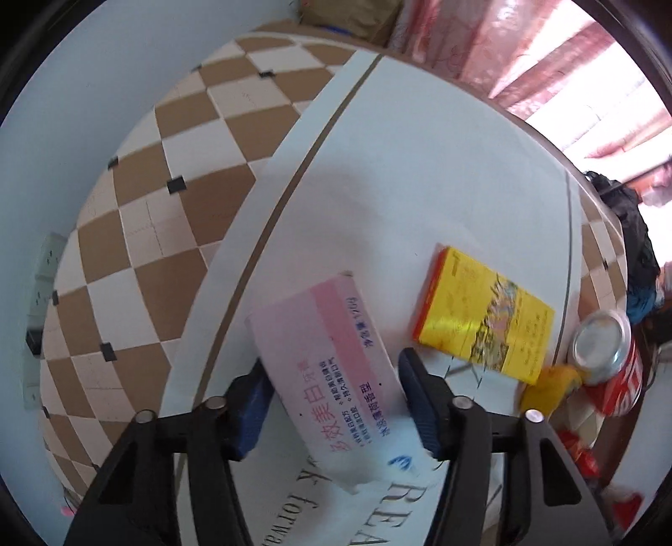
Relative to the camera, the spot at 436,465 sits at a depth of 5.3 inches.
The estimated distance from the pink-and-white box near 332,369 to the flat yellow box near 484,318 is 4.1 inches.
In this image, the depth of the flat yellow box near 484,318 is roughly 5.6 inches.
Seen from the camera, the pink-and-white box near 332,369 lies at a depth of 3.8 inches.
